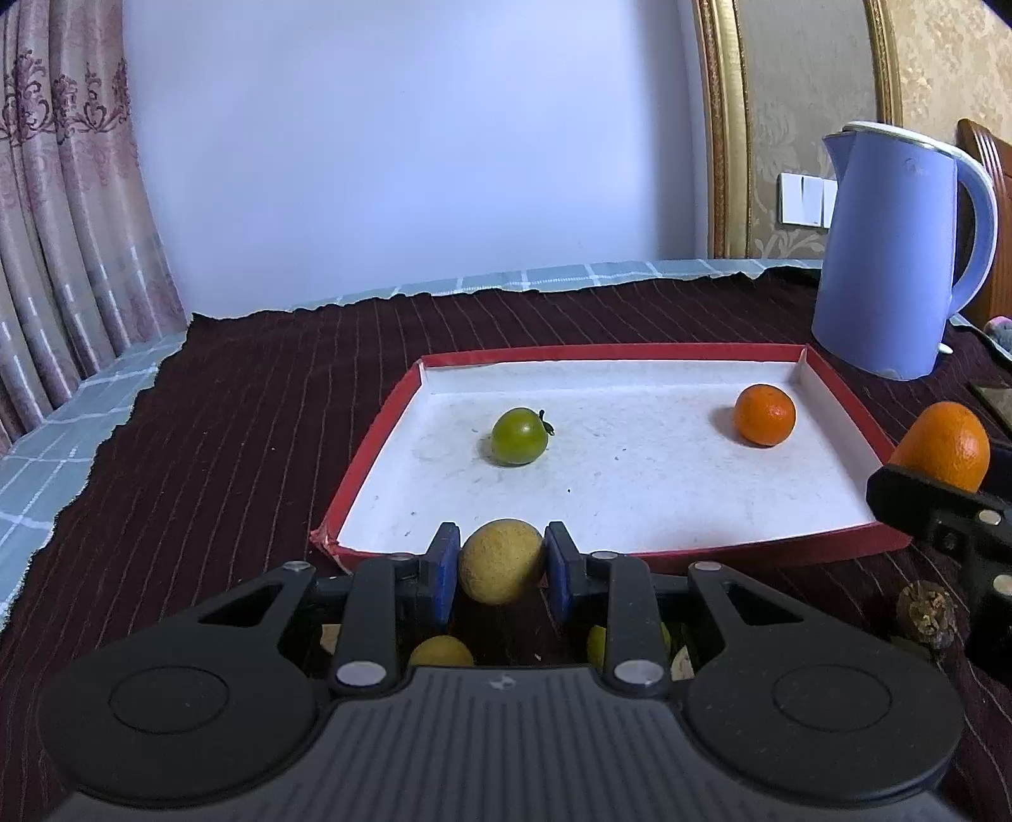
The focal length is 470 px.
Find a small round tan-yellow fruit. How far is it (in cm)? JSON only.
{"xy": [501, 561], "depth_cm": 13.0}
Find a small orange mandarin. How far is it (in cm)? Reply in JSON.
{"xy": [764, 415], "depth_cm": 26.2}
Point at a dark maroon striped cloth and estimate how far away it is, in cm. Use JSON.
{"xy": [252, 410], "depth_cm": 39.2}
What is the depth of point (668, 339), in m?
0.417
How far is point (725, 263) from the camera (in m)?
0.618
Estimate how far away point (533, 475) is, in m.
0.284
